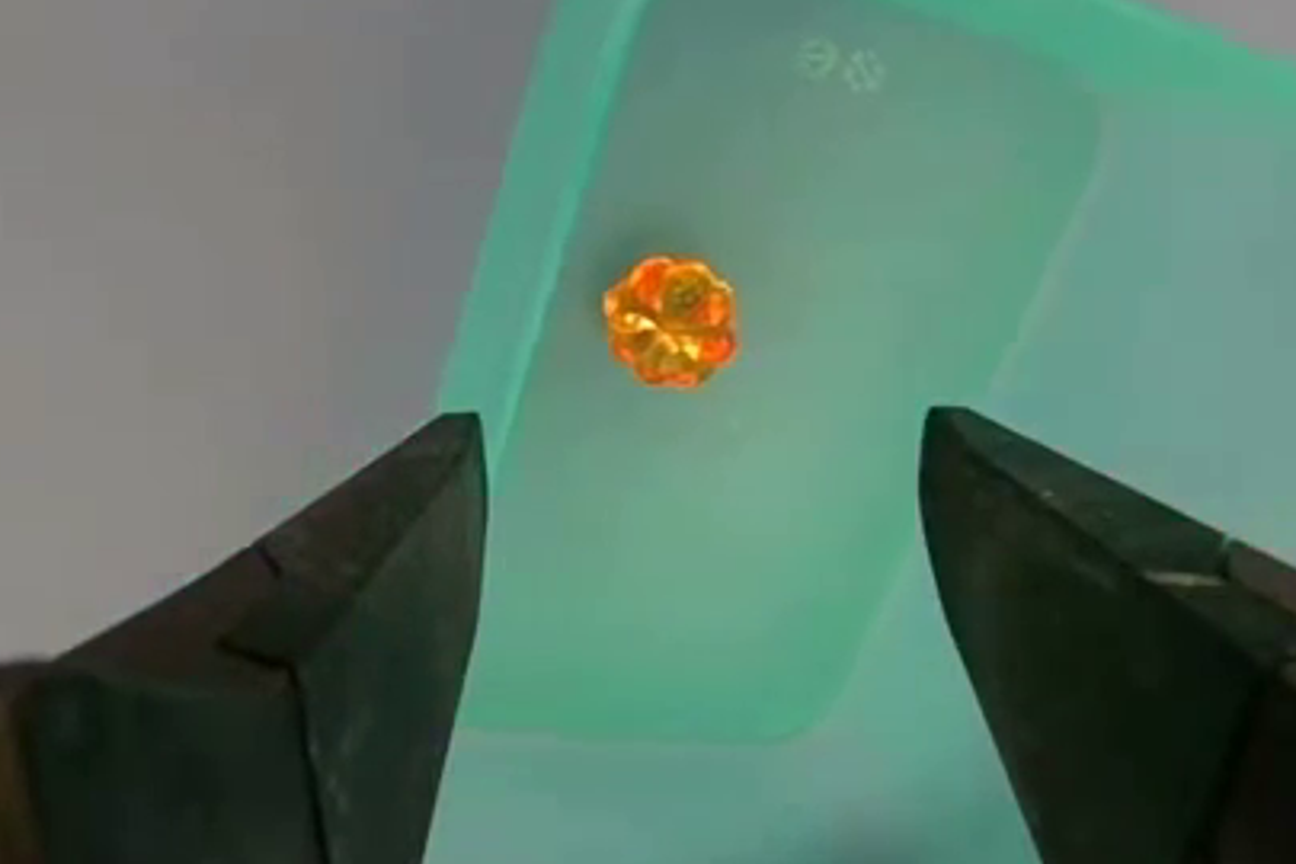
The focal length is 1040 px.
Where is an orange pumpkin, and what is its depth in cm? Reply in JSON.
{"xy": [670, 321], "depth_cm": 17.7}
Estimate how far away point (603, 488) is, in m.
0.203
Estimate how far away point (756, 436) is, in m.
0.206
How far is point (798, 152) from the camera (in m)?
0.183
